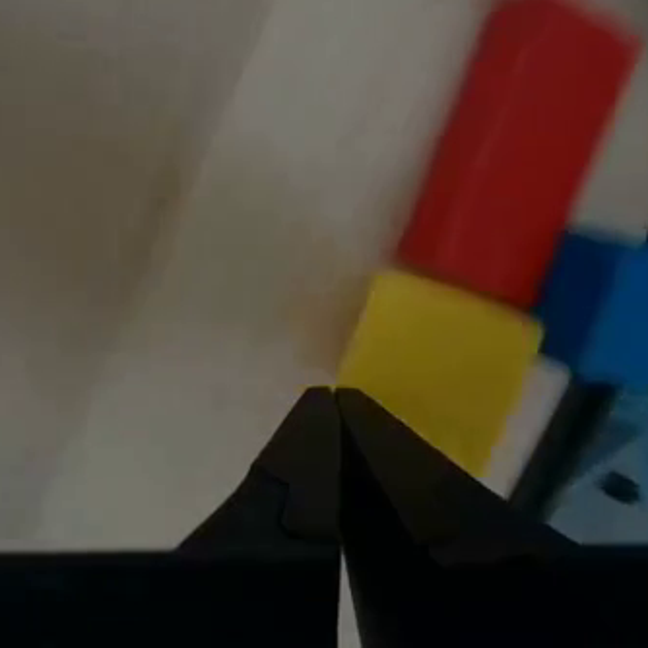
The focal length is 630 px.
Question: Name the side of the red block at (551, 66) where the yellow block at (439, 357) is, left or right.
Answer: Left.

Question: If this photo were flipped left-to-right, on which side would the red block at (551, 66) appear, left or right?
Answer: Left.

